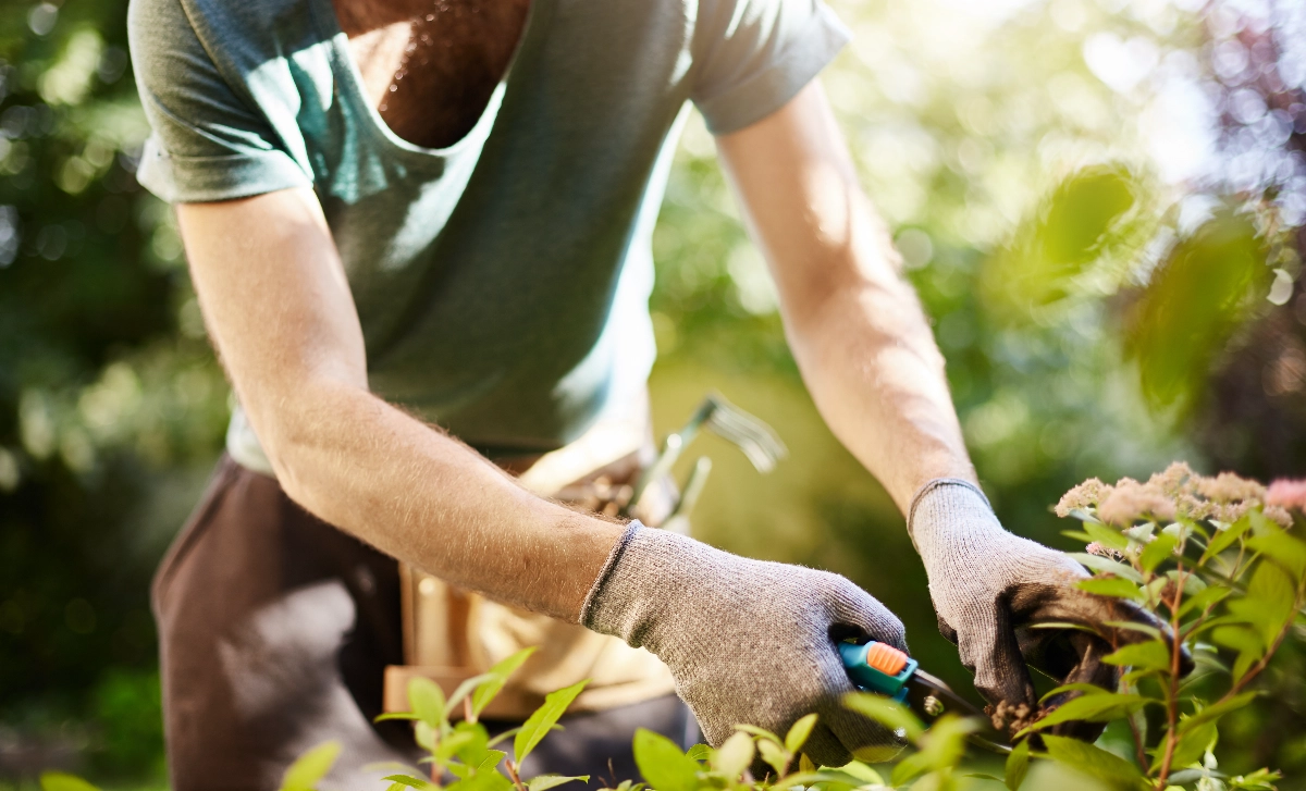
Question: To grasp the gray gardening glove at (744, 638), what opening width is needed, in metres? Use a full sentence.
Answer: The true width of the gray gardening glove at (744, 638) is 0.096 metres.

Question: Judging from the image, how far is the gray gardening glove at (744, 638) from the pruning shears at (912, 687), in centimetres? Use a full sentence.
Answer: Measured point to point, the gray gardening glove at (744, 638) and the pruning shears at (912, 687) are 9.0 centimetres apart.

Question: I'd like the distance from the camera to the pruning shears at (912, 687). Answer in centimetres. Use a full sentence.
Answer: From the viewpoint of this photo, the pruning shears at (912, 687) is 74.1 centimetres away.

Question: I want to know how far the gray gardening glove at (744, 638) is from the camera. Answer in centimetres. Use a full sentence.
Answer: Looking through the camera, the gray gardening glove at (744, 638) is about 74.9 centimetres away.

